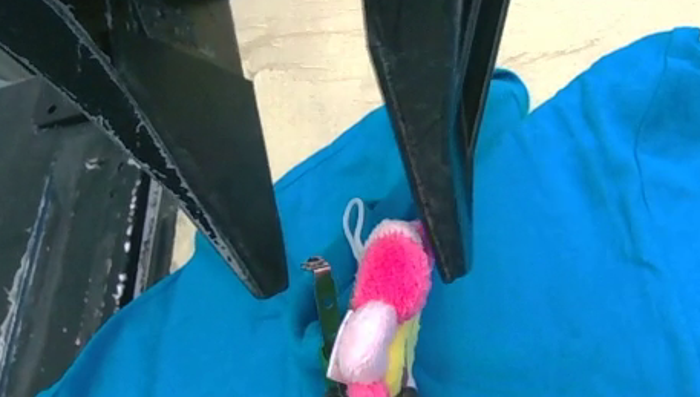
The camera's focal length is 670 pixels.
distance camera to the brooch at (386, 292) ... 5 in
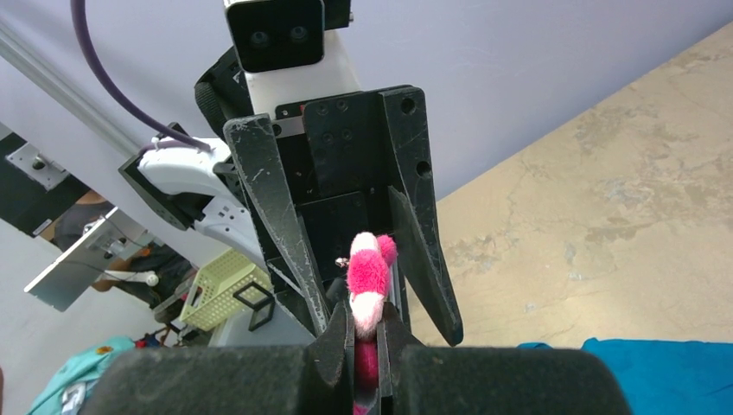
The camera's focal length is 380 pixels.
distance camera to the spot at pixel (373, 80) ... 27 in
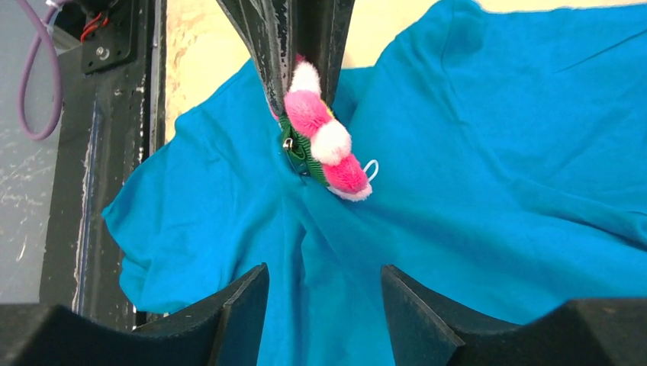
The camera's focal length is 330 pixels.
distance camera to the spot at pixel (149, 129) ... 13 in
